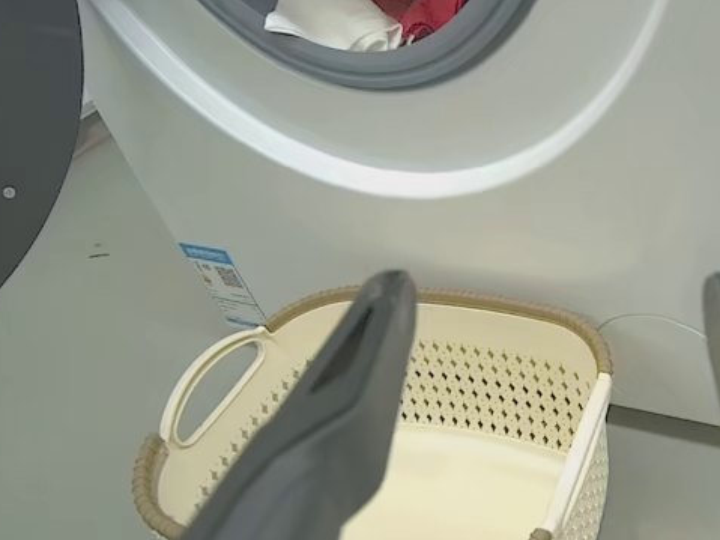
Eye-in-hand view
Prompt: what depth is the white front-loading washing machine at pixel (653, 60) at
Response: About 31.2 centimetres.

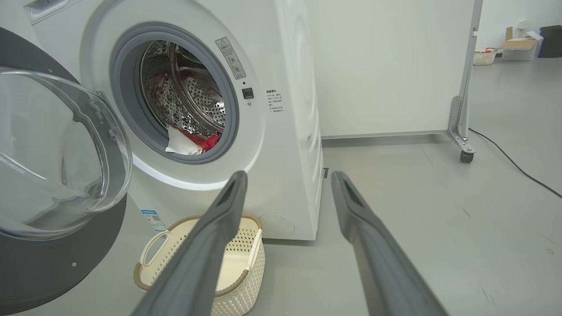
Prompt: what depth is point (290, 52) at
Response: About 36.4 centimetres.

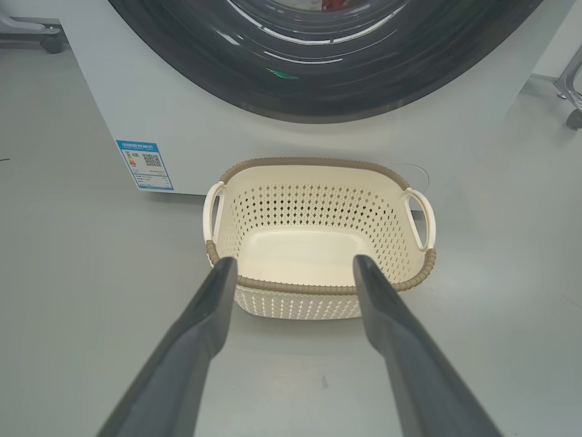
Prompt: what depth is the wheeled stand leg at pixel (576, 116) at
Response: About 73.1 centimetres.

